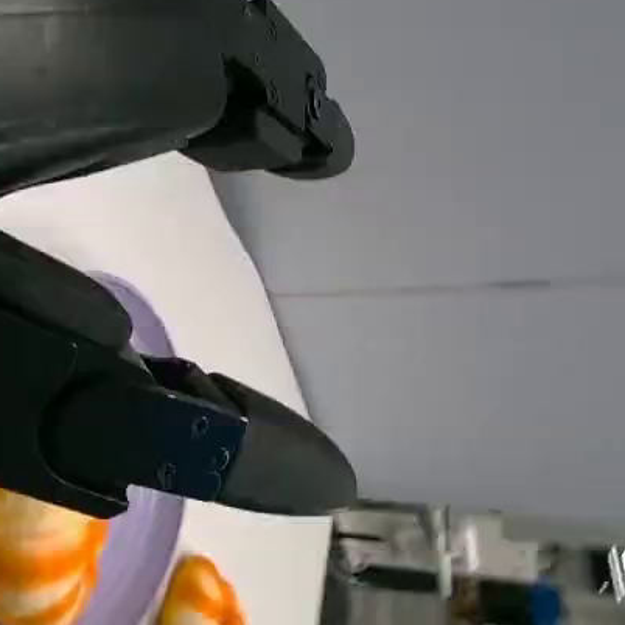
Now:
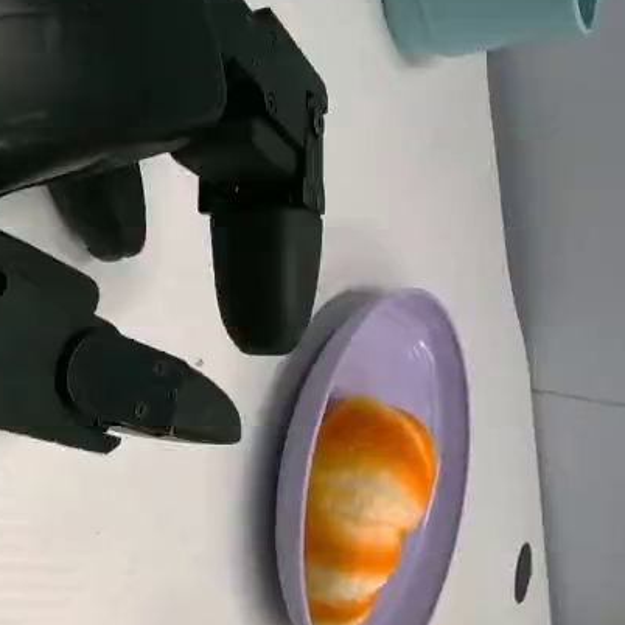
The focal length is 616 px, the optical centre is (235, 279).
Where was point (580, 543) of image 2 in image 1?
[338, 409]
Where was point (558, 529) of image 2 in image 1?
[319, 403]
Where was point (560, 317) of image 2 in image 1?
[268, 227]
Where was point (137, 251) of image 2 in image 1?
out of view
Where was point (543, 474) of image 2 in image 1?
[295, 363]
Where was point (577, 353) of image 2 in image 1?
[290, 254]
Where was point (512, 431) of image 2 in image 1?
[251, 340]
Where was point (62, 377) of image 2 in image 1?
on the gripper
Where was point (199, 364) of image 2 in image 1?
out of view
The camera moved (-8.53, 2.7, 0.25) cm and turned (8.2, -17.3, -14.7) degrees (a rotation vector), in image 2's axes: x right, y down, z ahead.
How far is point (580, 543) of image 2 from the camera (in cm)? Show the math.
In image 1: (338, 409)
Lens distortion: too large to triangulate
Depth by eye ≈ 60.1 cm
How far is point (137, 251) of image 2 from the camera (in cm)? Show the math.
In image 1: out of view, so can't triangulate
Depth by eye ≈ 18.2 cm
